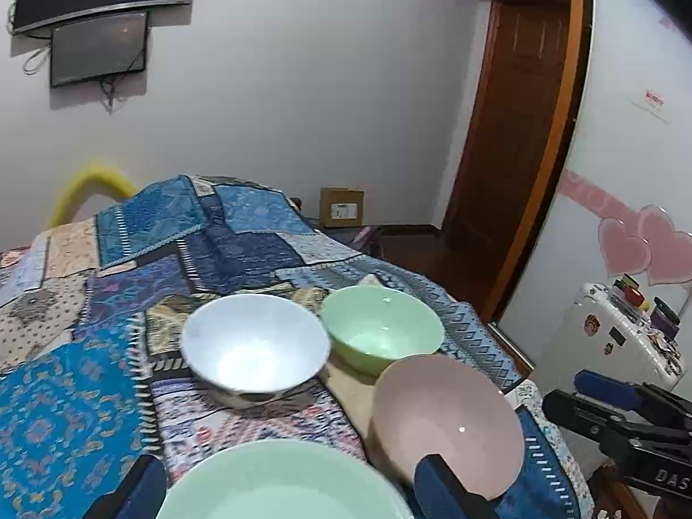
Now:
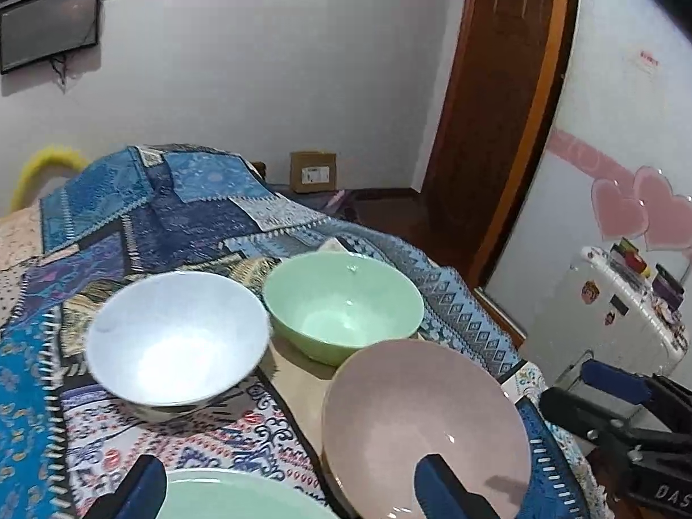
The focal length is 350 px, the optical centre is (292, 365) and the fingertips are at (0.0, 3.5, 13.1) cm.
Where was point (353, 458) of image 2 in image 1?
[391, 441]
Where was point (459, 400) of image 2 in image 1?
[471, 403]
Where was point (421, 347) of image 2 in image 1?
[442, 361]
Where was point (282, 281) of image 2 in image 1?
[333, 307]
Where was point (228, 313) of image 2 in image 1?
[294, 328]
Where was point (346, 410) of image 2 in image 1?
[386, 405]
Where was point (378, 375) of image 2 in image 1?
[410, 380]
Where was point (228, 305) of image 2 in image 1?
[294, 322]
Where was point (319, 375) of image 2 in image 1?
[363, 382]
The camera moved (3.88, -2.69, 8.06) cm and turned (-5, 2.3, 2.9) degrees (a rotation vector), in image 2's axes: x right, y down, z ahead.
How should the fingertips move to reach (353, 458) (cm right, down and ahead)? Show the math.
In image 1: (391, 441)
Lens distortion: small
Corrected for the turn = (391, 441) rotated by (5, -2.3, -2.9) degrees = (378, 404)
Disparity in y = 404 - 458 = -54 px
Pixels from centre = 404 - 365 = 39 px
Depth = (focal length * move down - pixels from centre * move ahead) / disparity = (350 * (-2.69) - 39 * 8.06) / (-54) = (-941.5 - 314.34) / (-54) = -1255.84 / (-54) = 23.3 cm
Right of the camera ≈ 4.2 cm
Down from the camera ≈ 6.4 cm
Offset = (right, down, depth) - fingertips = (4.2, 6.4, 23.3) - (0.0, 3.5, 13.1) = (4.2, 2.9, 10.2) cm
Would the fingertips close on that exact spot? no
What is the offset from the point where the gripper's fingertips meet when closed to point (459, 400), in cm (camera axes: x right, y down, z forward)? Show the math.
In image 1: (471, 403)
Lens distortion: significant, but it mostly cancels in the depth
Corrected for the turn = (471, 403) rotated by (5, -2.3, -2.9) degrees = (454, 363)
Disparity in y = 363 - 400 = -37 px
Pixels from centre = 363 - 365 = -2 px
Depth = (focal length * move down - pixels from centre * move ahead) / disparity = (350 * (-2.69) - (-2) * 8.06) / (-37) = (-941.5 - (-16.12)) / (-37) = -925.38 / (-37) = 25.0 cm
Right of the camera ≈ 13.0 cm
Down from the camera ≈ 2.7 cm
Offset = (right, down, depth) - fingertips = (13.0, 2.7, 25.0) - (0.0, 3.5, 13.1) = (13.0, -0.8, 11.9) cm
Would the fingertips close on that exact spot? no
